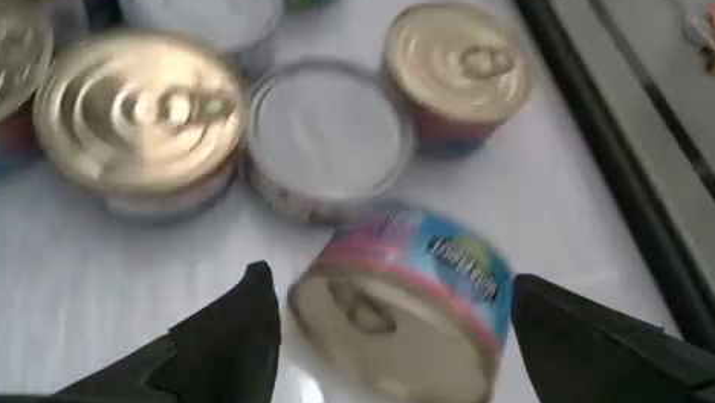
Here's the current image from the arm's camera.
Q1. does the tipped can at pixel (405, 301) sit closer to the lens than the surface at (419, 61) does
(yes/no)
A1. yes

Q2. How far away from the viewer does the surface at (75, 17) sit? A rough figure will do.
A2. 25 centimeters.

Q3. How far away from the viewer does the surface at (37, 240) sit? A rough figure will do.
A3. That's 22 centimeters.

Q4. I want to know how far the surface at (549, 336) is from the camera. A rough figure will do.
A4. About 9 centimeters.

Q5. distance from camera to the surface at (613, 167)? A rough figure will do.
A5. Looks like 31 centimeters.

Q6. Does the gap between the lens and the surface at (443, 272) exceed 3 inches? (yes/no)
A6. yes

